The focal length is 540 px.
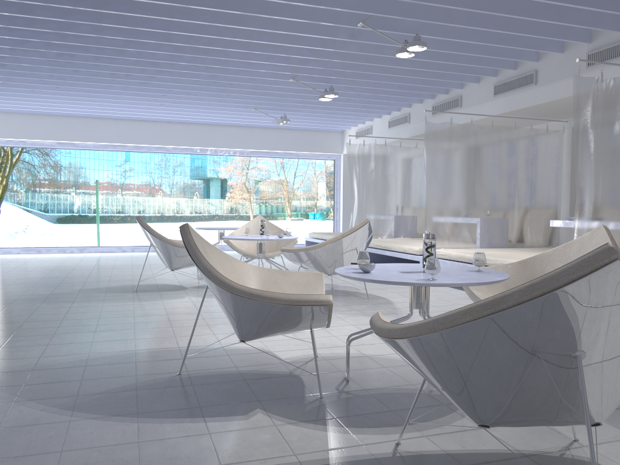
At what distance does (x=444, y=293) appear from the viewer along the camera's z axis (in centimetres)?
542

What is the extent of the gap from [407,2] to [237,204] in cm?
827

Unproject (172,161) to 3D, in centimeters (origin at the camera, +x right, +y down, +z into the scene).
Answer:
(-303, -157, 1181)

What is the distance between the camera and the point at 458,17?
4686 millimetres

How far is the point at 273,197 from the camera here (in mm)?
12577

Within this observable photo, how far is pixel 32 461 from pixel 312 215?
36.9ft

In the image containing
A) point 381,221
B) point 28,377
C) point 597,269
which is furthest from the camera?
point 381,221

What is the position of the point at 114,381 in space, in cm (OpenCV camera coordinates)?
(-93, 71, 257)

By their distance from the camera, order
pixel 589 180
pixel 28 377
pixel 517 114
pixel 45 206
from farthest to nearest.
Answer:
pixel 45 206, pixel 517 114, pixel 589 180, pixel 28 377

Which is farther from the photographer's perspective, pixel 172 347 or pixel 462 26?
pixel 462 26

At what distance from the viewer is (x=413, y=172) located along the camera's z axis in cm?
858

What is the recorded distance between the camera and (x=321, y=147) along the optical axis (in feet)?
36.1

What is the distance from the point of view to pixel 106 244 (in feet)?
37.6

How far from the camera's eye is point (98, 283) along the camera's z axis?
19.3 ft

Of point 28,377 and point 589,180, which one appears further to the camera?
point 589,180

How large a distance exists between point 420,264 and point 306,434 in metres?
1.30

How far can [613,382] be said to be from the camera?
4.78 ft

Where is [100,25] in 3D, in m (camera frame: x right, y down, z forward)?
(-1.98, -1.95, 5.06)

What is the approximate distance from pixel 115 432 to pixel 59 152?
1041cm

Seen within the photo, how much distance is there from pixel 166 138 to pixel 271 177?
3.11m

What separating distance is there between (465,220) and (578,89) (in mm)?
2495

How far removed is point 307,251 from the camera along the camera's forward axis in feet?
16.2
